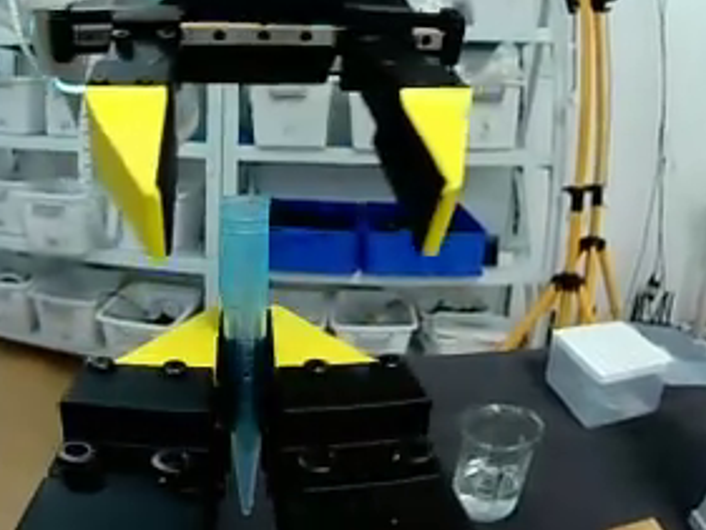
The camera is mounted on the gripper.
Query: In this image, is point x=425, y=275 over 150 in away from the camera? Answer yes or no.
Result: No.
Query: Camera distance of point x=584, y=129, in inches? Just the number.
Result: 62.3
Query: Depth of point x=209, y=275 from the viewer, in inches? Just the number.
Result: 72.7
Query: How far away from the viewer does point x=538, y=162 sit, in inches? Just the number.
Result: 67.8
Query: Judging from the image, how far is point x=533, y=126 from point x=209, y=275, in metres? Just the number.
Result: 1.418
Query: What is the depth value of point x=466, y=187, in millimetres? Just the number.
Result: 2279
